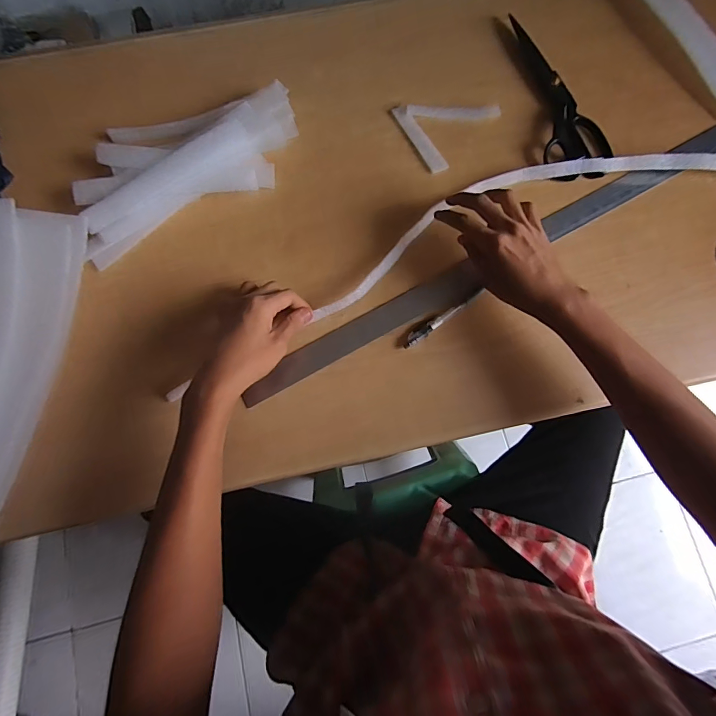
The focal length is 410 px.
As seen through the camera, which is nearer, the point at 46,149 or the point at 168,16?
the point at 46,149

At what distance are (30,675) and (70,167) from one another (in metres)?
1.192

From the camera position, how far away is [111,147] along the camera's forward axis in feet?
1.471

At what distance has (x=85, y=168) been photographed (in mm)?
499

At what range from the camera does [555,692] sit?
0.265m

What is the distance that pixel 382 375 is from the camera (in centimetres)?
43.7

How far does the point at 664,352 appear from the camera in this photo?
0.436 m

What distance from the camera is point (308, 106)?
46.5 centimetres

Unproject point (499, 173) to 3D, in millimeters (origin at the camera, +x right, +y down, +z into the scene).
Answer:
(171, -224, 465)

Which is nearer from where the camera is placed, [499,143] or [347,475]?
[499,143]

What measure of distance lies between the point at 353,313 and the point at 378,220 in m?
0.117

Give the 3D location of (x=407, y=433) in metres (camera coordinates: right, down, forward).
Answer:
(0.052, 0.074, 0.430)

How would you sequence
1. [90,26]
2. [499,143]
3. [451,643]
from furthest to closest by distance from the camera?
[90,26] → [499,143] → [451,643]

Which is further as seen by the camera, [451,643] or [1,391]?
[1,391]

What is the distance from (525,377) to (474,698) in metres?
0.275

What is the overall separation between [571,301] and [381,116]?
318mm

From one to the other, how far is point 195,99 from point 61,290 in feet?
0.934

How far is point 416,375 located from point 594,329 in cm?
17.4

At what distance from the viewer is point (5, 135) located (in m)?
0.477

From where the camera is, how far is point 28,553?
109.9cm

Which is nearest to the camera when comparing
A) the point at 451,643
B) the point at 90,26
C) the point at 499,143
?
the point at 451,643

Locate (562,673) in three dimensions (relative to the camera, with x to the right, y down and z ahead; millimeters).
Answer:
(132, 199, 279)

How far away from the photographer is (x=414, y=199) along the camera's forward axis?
0.468m
